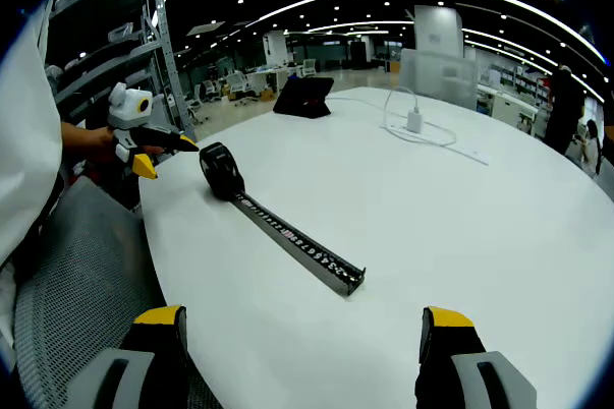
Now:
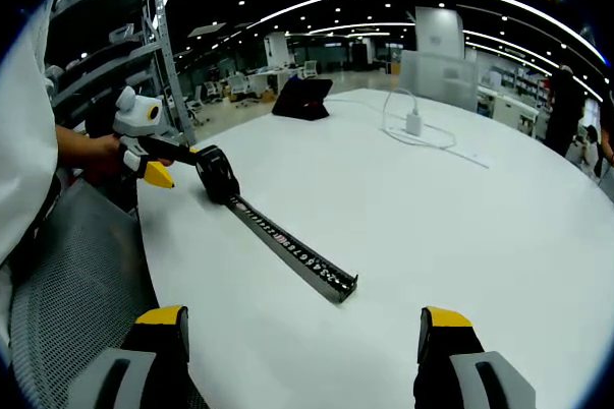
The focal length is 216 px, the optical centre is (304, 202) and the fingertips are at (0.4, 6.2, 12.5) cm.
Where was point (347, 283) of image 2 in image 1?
[355, 276]
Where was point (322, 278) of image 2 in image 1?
[330, 271]
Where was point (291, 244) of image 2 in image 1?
[299, 239]
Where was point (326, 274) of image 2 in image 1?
[334, 267]
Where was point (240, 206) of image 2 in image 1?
[246, 202]
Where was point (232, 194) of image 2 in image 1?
[237, 191]
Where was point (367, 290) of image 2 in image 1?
[373, 284]
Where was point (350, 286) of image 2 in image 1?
[358, 279]
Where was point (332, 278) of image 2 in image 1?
[340, 271]
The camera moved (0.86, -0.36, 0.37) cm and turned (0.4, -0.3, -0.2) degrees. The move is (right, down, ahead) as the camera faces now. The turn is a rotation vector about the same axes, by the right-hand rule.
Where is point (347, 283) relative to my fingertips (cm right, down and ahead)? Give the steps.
Match in image 1: (355, 276)
Lens distortion: small
Without the rotation = (355, 276) rotated by (-0.4, 0.3, 0.2) degrees = (356, 278)
Disparity in x = 356 - 347 = 9 px, too small to triangulate
Estimated depth ≈ 18.5 cm
Right of the camera ≈ 3.9 cm
Down from the camera ≈ 7.4 cm
Offset = (right, down, depth) - fingertips = (3.9, 7.4, 18.5) - (0.4, 6.2, 12.5) = (3.5, 1.2, 6.0) cm
Between the fingers? no
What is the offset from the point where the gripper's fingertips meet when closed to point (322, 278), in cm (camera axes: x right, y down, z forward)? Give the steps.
Match in image 1: (330, 271)
Lens distortion: small
Without the rotation = (330, 271) rotated by (-0.4, 0.3, 0.2) degrees = (331, 273)
Disparity in x = 331 - 322 = 9 px, too small to triangulate
Estimated depth ≈ 19.5 cm
Right of the camera ≈ 1.7 cm
Down from the camera ≈ 7.2 cm
Offset = (right, down, depth) - fingertips = (1.7, 7.2, 19.5) - (0.4, 6.2, 12.5) = (1.3, 1.0, 7.0) cm
Between the fingers? no
